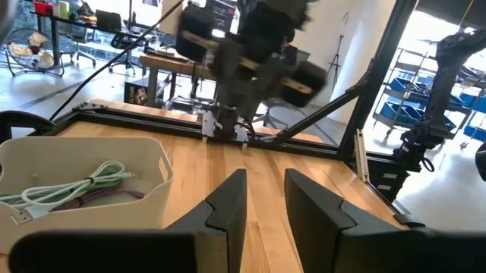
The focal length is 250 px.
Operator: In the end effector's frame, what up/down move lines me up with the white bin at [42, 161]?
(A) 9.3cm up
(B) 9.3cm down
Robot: B
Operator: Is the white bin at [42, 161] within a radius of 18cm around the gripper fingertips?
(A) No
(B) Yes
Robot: A
